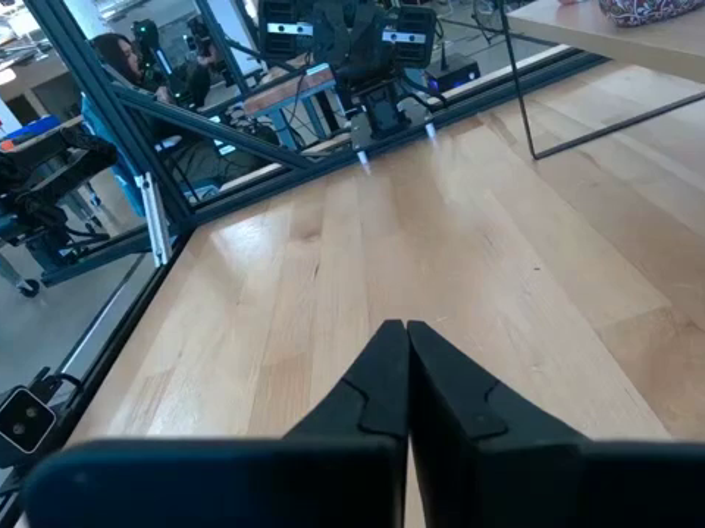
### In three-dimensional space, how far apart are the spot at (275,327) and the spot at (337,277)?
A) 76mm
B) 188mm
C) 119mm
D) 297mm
A

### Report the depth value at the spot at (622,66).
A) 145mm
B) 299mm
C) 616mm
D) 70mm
C

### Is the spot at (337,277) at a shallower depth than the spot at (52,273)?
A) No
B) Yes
B

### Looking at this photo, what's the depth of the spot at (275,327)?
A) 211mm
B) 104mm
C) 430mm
C

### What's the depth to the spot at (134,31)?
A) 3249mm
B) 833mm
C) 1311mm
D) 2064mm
D

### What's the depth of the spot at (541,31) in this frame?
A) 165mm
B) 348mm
B

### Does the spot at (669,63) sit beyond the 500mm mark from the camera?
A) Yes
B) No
B

